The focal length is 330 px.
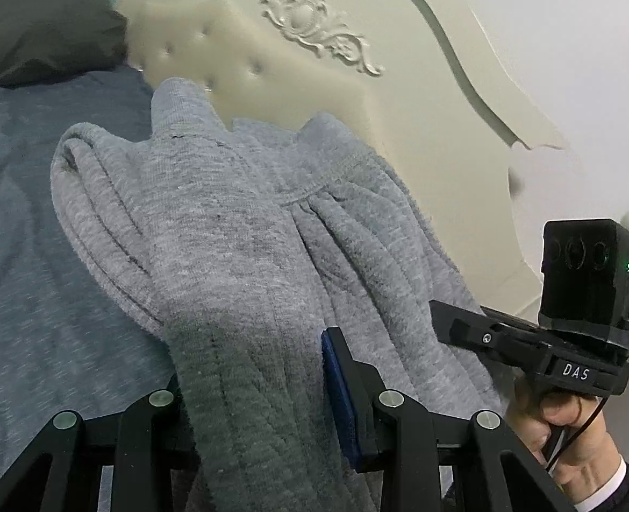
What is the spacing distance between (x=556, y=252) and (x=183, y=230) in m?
0.242

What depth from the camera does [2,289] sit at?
0.295 metres

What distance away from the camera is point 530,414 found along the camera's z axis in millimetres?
170

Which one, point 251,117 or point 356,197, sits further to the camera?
point 251,117

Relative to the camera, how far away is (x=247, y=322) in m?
0.089

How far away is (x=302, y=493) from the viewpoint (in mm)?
68

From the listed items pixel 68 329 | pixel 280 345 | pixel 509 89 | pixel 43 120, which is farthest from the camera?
pixel 43 120

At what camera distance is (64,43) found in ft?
1.601

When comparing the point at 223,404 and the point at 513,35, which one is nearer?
the point at 223,404

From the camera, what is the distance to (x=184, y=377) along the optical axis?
2.85 inches

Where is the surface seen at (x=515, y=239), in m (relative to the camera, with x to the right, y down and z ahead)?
(0.336, -0.023, 0.475)

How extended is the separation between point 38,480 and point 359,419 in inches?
3.09

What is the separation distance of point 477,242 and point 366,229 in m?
0.437

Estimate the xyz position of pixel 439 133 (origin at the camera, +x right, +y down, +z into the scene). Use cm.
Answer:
(20.7, -19.4, 48.4)

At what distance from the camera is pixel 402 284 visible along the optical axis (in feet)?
0.474

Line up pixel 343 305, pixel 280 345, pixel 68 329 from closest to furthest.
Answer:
pixel 280 345
pixel 343 305
pixel 68 329

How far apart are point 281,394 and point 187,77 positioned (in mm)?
799

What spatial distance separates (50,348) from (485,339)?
453 millimetres

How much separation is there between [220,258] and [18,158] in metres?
0.628

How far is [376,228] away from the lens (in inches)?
6.10

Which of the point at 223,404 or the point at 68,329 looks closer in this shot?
the point at 223,404

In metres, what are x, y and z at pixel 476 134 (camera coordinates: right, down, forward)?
(0.262, -0.187, 0.454)

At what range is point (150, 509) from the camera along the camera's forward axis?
39mm
